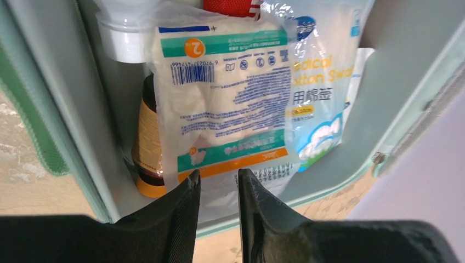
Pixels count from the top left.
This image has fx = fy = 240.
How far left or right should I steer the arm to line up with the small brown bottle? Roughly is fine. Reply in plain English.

Maybe 2 in left.

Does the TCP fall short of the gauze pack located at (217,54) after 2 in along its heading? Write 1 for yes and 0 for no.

0

